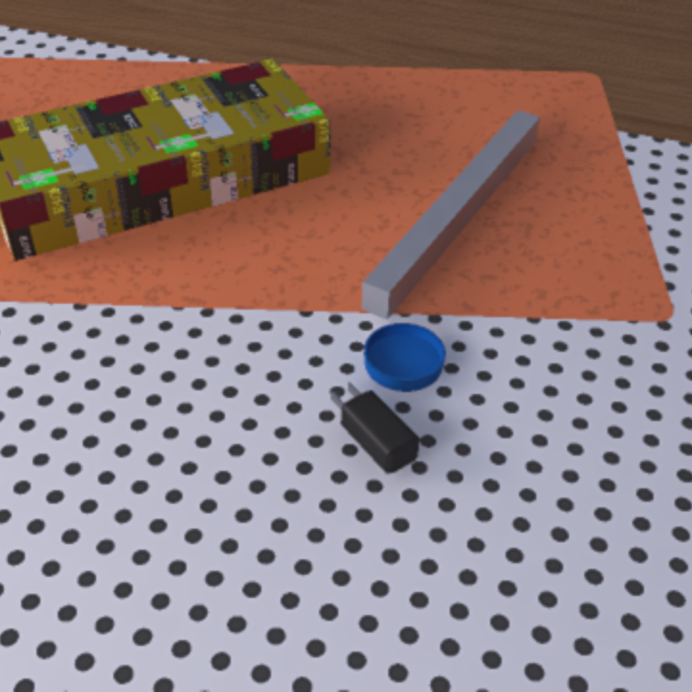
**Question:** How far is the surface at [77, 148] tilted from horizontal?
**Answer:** about 0°

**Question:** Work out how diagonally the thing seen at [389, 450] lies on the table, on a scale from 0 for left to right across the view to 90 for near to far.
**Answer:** about 54°

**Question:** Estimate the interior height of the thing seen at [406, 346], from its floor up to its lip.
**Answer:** about 0.8 centimetres

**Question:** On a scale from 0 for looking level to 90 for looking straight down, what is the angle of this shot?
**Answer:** about 44°

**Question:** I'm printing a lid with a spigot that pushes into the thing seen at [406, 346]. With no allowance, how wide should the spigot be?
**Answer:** about 4.8 centimetres

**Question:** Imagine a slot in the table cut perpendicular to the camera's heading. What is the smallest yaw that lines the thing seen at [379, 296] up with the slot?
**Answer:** about 59°

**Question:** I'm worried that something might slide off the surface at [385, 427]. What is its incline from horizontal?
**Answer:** about 1°

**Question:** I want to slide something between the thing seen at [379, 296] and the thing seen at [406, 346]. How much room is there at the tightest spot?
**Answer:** about 1.5 centimetres

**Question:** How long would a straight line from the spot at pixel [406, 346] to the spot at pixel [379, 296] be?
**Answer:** about 3.8 centimetres

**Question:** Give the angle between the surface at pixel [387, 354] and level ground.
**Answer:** about 0°

